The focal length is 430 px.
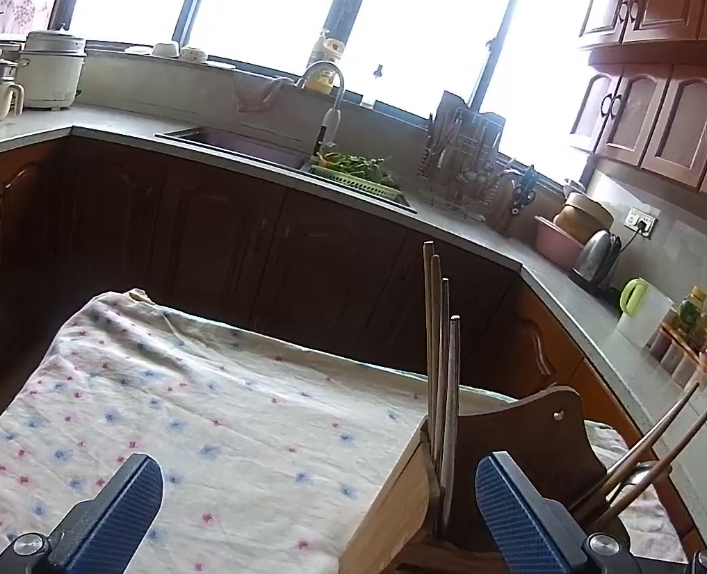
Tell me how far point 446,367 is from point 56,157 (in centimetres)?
131.3

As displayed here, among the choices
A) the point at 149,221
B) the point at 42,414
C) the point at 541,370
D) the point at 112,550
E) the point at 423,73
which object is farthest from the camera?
the point at 423,73

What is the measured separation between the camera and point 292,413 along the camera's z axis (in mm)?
391

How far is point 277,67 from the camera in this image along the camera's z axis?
168.7 cm

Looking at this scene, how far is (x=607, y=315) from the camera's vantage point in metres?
1.153

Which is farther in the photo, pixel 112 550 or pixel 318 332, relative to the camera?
pixel 318 332

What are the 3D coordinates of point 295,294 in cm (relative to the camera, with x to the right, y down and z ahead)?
(-17.6, 2.3, 128.8)

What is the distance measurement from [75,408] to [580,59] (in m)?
2.104

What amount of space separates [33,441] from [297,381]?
0.883 feet

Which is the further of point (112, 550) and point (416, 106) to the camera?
point (416, 106)

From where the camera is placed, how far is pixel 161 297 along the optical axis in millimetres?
1280

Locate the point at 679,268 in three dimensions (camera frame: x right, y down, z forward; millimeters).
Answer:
(1134, -104, 1173)

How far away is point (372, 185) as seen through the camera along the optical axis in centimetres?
127.0

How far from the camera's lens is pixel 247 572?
0.753ft

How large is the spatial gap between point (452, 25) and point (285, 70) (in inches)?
30.04

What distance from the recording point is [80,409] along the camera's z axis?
29.2cm

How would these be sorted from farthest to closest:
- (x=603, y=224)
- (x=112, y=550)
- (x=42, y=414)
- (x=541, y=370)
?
(x=603, y=224) → (x=541, y=370) → (x=42, y=414) → (x=112, y=550)

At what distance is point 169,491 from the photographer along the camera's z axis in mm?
263

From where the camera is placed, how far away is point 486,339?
130.1 cm

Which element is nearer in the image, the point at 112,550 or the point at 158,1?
the point at 112,550

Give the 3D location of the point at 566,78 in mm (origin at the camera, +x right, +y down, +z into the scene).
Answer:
(1014, -1009, 1681)

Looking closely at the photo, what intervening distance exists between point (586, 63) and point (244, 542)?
2.080m

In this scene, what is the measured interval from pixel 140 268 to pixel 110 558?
132.7 cm
